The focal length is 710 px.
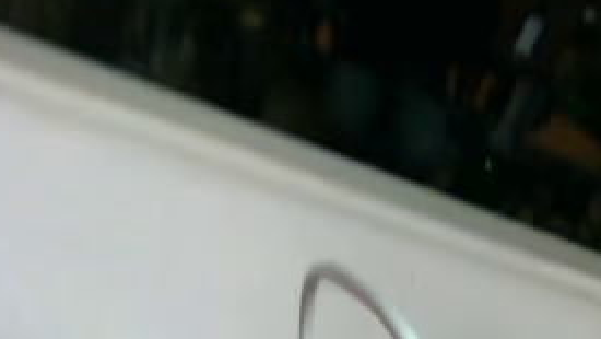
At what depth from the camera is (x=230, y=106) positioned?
2.197 ft

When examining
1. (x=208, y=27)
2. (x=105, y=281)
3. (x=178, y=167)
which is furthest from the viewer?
(x=208, y=27)

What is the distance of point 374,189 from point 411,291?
0.293ft

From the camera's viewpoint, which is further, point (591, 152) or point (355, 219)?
point (591, 152)

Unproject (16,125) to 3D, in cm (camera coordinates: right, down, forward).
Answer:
(-18.6, -2.7, 52.4)

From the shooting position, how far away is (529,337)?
58.0cm

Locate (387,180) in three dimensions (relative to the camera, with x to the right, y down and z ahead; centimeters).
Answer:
(7.2, 0.9, 57.8)

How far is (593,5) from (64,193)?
1.535 ft

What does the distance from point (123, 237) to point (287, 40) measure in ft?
0.73

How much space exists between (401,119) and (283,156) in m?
0.17

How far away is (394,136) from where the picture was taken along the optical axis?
2.210 feet

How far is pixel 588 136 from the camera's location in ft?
2.17

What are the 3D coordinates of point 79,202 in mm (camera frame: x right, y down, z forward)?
(-153, 25, 543)

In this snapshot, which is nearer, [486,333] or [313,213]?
[313,213]

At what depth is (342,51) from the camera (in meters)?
0.65

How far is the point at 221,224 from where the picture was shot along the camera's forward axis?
21.52 inches

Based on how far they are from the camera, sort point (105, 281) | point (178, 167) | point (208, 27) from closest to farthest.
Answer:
1. point (178, 167)
2. point (105, 281)
3. point (208, 27)

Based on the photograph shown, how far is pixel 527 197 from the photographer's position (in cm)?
68.4

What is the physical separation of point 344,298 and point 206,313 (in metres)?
0.11

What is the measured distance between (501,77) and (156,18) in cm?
30.6

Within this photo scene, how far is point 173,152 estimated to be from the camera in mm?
529

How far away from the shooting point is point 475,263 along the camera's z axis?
1.820 feet

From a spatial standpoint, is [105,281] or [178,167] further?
[105,281]
